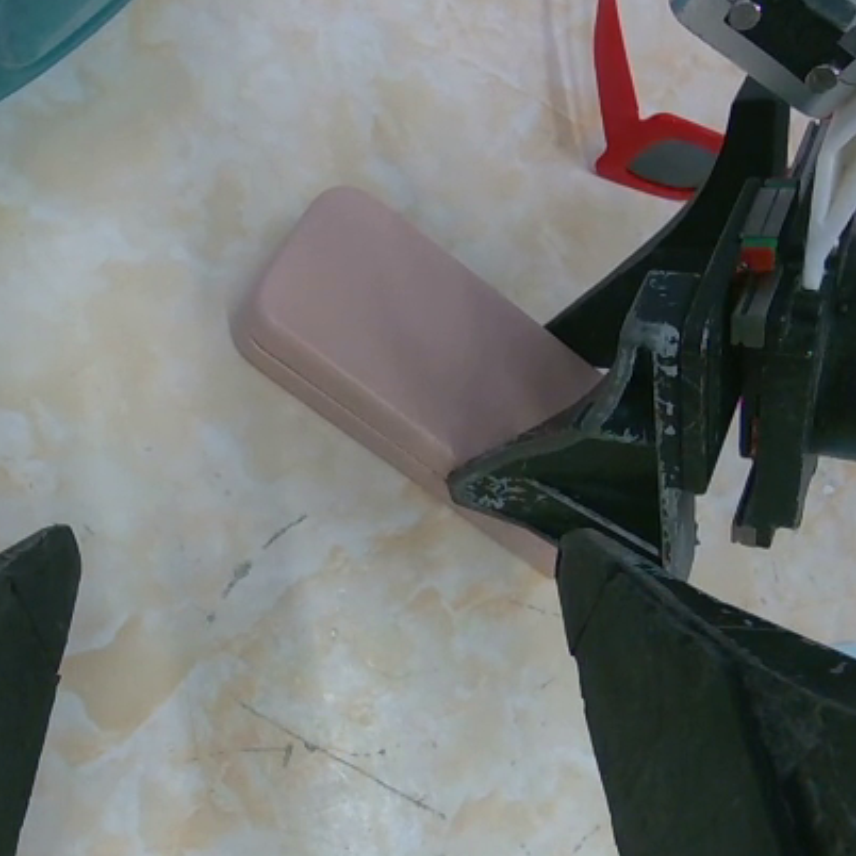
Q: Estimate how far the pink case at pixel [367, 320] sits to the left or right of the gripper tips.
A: For the fingers to line up with the pink case at pixel [367, 320], the hand should shift 1.5 cm right.
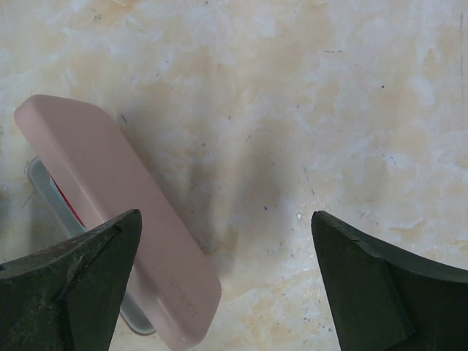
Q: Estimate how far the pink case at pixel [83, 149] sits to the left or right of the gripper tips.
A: For the fingers to line up with the pink case at pixel [83, 149], the hand should shift 8.0 cm left.
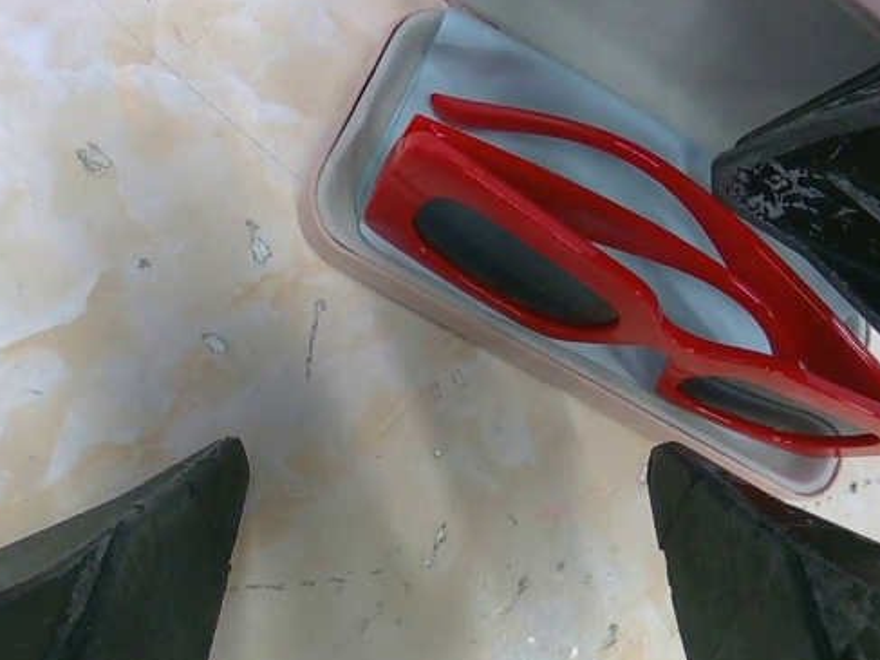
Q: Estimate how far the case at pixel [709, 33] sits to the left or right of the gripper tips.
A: For the fingers to line up with the case at pixel [709, 33], the hand should shift 5.3 cm right.
